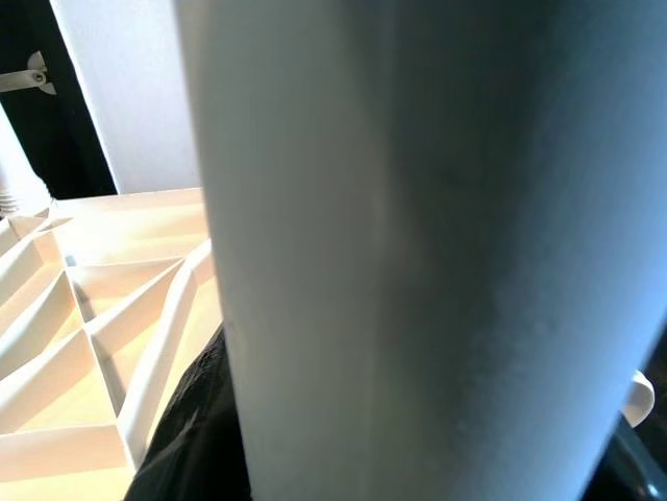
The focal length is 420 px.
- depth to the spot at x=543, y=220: 2 inches
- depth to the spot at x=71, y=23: 20 inches
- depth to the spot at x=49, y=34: 20 inches
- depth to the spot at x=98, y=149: 22 inches
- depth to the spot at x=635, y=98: 2 inches
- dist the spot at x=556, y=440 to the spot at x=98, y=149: 24 inches
